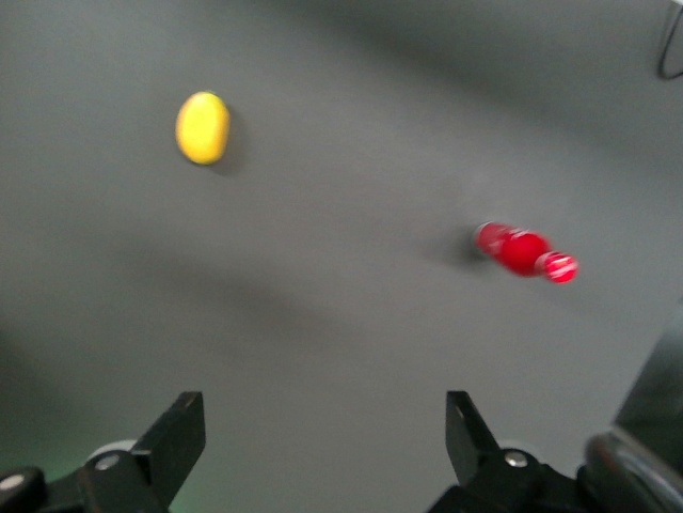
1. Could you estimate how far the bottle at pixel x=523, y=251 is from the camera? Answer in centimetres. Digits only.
42
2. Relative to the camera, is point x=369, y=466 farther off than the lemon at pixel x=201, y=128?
Yes
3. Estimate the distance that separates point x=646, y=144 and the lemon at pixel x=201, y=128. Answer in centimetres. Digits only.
58
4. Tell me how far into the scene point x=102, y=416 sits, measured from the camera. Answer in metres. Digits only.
0.58
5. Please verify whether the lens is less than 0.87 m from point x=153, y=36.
Yes
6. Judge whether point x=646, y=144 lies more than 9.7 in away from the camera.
Yes
